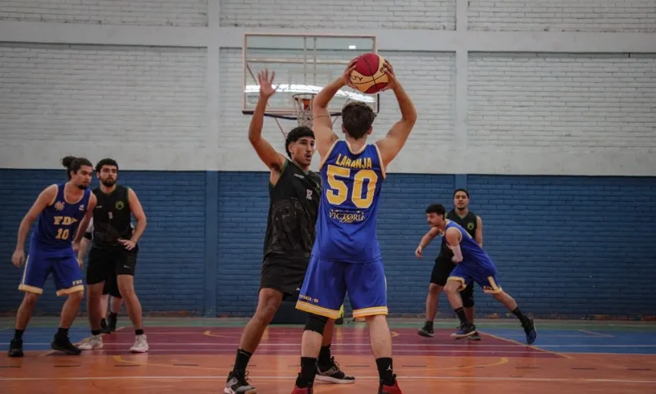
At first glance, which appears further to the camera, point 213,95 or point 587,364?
point 213,95

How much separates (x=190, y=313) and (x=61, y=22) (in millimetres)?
6463

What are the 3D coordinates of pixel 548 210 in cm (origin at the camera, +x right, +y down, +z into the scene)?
(455, 28, 1680)

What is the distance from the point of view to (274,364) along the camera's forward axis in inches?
329

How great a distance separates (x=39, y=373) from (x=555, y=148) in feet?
40.4

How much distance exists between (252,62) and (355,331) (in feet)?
17.5

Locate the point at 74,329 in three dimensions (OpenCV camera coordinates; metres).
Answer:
(-4.08, 2.13, 13.08)

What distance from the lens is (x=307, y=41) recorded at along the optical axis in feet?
50.0

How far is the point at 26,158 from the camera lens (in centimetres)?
1628

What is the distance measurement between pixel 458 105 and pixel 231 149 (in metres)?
4.77

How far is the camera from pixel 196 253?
1653 centimetres

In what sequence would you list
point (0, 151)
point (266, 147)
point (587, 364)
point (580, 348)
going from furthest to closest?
point (0, 151) → point (580, 348) → point (587, 364) → point (266, 147)

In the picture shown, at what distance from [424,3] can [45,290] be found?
9.72m

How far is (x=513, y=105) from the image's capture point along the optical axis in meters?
16.9

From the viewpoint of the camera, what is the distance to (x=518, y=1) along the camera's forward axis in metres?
17.0

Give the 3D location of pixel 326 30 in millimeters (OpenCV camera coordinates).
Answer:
(-25, -3435, 16812)

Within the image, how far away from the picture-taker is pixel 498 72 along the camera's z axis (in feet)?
55.5

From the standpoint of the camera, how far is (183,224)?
16531mm

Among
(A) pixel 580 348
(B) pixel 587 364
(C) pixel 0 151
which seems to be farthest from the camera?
(C) pixel 0 151

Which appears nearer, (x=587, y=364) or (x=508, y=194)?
(x=587, y=364)

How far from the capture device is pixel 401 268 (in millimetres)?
16609

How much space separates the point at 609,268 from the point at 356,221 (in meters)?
12.7

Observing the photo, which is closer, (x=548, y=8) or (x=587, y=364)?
(x=587, y=364)
